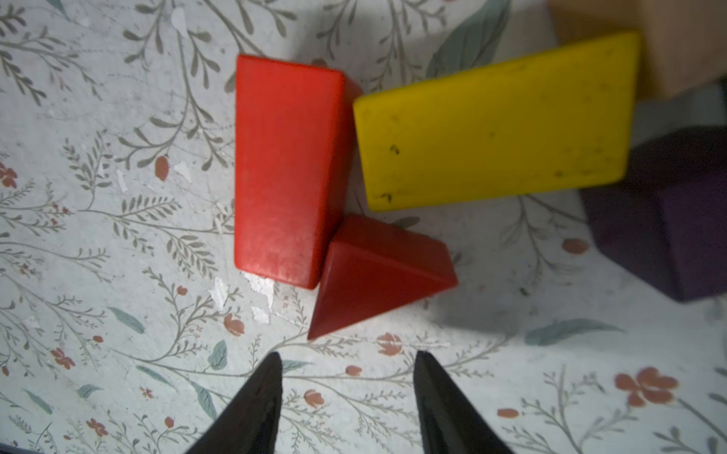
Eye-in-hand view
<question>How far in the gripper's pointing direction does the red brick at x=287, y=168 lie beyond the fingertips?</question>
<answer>approx. 0.8 centimeters</answer>
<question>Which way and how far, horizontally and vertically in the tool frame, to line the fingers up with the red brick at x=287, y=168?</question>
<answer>left 1.9 centimeters, up 6.8 centimeters</answer>
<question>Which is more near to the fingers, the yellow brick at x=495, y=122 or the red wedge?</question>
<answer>the red wedge</answer>
